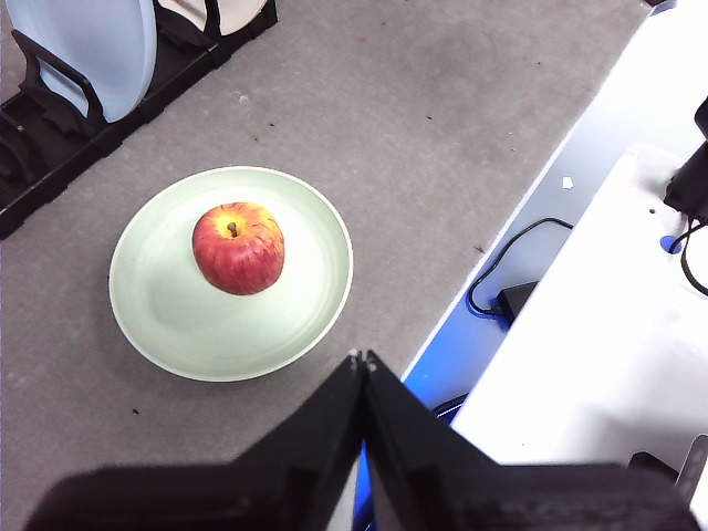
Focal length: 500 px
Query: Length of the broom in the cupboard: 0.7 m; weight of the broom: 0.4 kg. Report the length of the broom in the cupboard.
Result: The broom in the cupboard is 0.7 m long.
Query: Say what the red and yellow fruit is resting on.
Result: The fruit is resting on a pale green plate.
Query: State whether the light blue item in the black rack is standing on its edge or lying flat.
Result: It is standing on its edge.
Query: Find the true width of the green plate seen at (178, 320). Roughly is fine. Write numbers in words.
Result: two hundred millimetres
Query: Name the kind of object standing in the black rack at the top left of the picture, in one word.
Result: Plate
